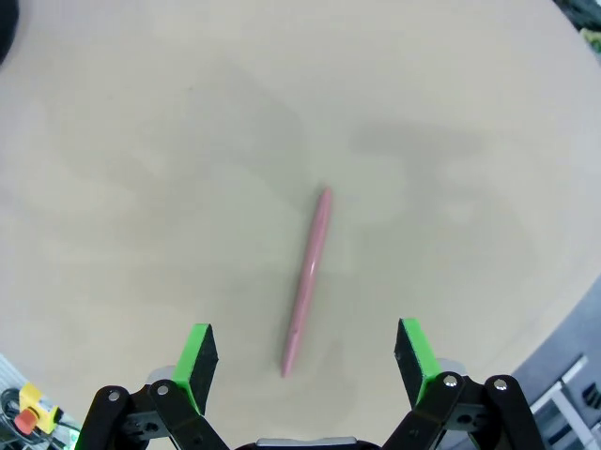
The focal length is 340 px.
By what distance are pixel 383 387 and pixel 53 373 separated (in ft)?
1.086

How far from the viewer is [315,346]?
0.237 m

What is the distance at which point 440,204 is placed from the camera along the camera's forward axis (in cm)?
20.3

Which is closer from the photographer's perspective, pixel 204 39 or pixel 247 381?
pixel 204 39

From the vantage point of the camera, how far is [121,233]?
21.9 cm

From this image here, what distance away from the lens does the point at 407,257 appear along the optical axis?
0.214 metres

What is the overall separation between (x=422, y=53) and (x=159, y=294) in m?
0.240

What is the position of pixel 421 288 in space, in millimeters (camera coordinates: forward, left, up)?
(220, -82, -38)

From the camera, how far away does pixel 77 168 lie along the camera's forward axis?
8.13 inches

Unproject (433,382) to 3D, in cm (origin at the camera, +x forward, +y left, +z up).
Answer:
(9.5, -4.2, -4.8)

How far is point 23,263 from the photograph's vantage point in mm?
234

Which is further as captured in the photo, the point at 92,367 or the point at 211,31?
the point at 92,367

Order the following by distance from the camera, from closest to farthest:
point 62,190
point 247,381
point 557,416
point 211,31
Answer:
1. point 211,31
2. point 62,190
3. point 247,381
4. point 557,416

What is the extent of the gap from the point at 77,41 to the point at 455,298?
1.081ft

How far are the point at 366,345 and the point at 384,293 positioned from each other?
0.044 metres

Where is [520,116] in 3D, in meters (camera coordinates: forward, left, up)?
(0.181, -0.144, 0.076)

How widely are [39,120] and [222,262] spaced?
0.184m

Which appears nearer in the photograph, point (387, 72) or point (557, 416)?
point (387, 72)

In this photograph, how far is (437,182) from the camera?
7.81 inches

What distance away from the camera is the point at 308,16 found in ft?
0.567

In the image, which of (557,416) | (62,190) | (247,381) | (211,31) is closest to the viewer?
(211,31)

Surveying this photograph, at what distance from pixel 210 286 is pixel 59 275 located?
0.140 meters

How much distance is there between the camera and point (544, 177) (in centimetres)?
19.2
